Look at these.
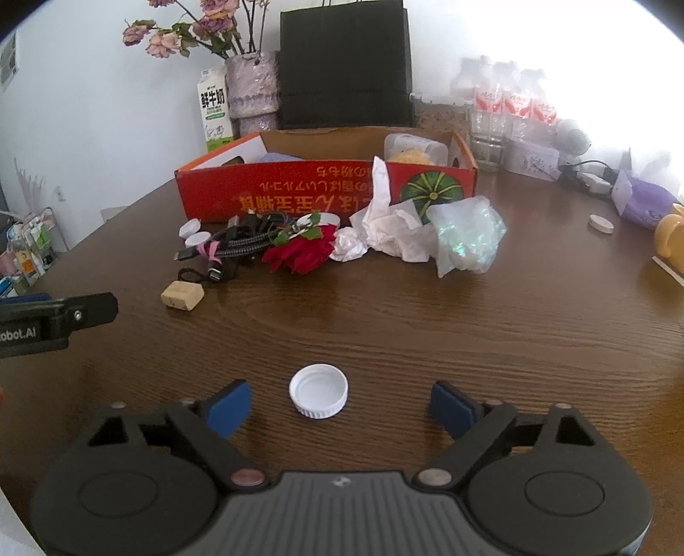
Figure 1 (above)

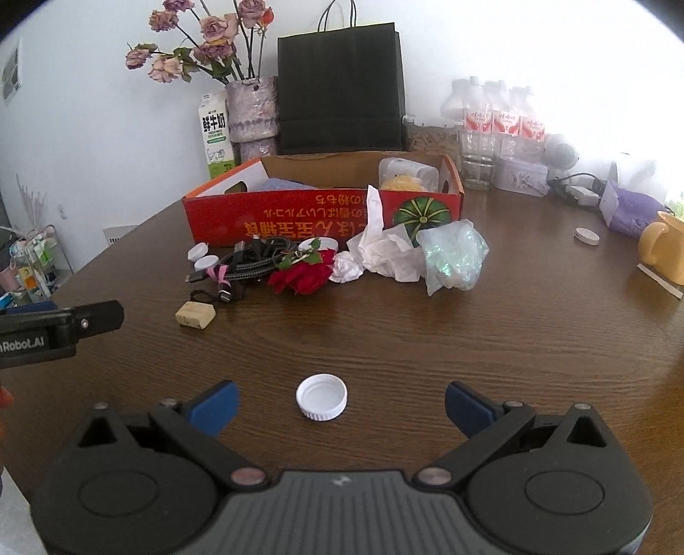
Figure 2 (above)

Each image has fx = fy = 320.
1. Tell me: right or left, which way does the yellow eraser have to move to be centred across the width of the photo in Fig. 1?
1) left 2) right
2
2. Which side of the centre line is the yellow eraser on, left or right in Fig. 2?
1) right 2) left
2
